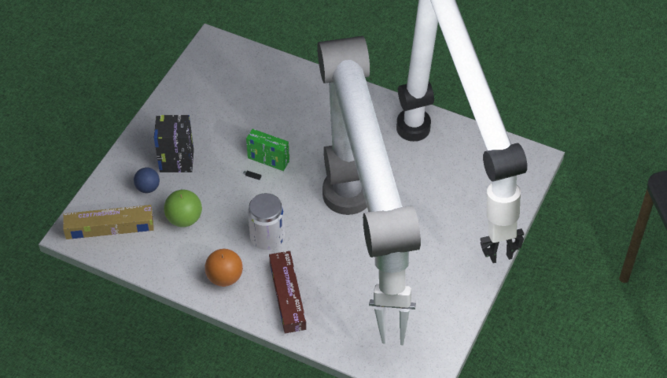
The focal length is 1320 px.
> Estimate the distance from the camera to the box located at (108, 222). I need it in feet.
9.2 ft
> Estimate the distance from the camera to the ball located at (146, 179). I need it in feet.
9.4 ft
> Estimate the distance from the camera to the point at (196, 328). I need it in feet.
12.1 ft
